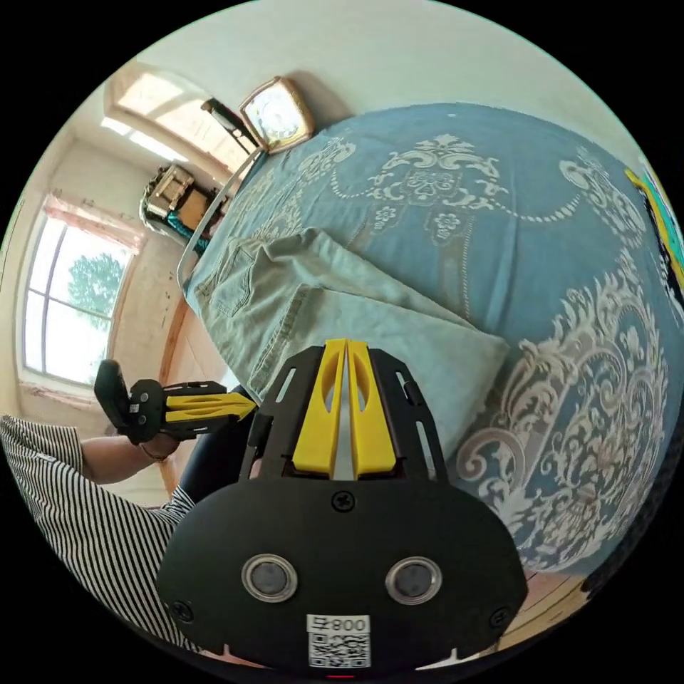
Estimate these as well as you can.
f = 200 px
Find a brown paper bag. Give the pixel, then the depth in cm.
No brown paper bag in view, so I can't say.
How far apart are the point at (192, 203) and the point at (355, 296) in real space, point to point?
The distance is about 252.2 cm.
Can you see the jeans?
Yes.
